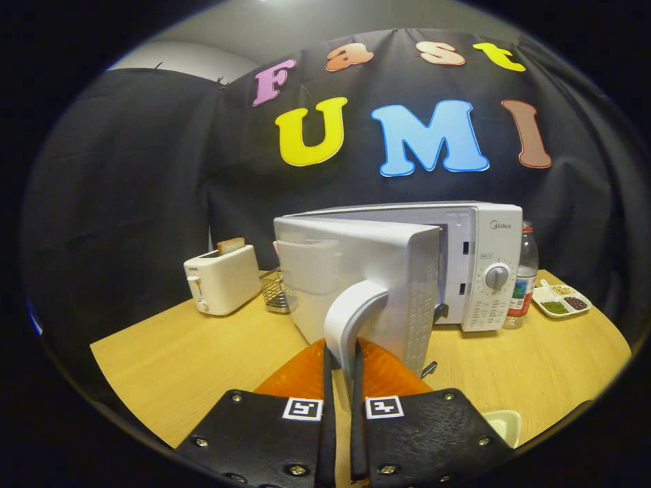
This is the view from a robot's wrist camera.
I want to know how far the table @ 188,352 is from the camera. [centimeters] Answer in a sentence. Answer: Measured from the camera, the table @ 188,352 is 33.9 centimeters away.
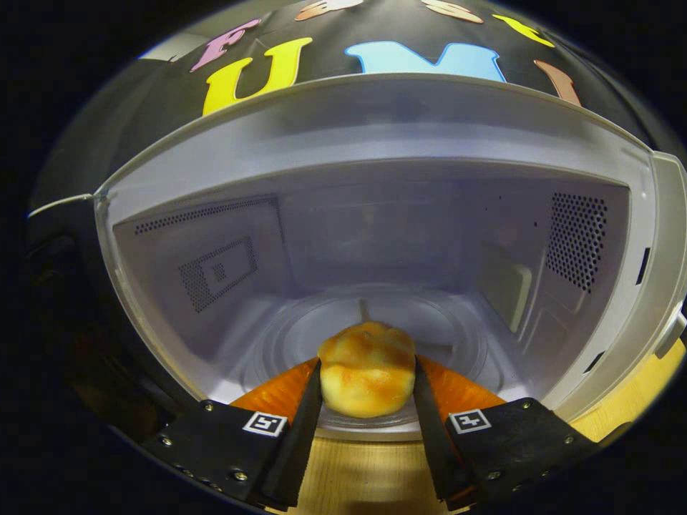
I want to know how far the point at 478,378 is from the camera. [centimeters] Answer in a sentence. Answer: Measured from the camera, the point at 478,378 is 14.3 centimeters away.
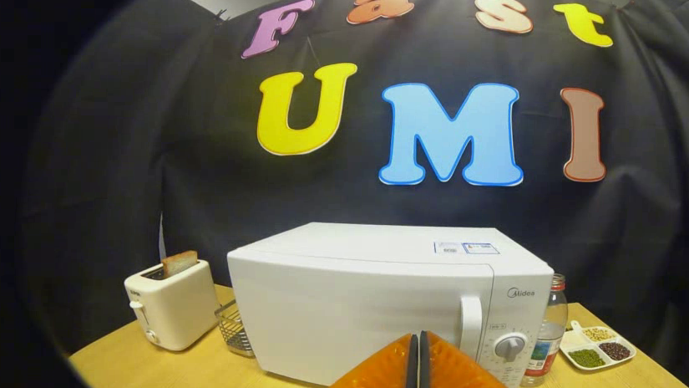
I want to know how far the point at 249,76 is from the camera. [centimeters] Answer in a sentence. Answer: Measured from the camera, the point at 249,76 is 82.1 centimeters away.
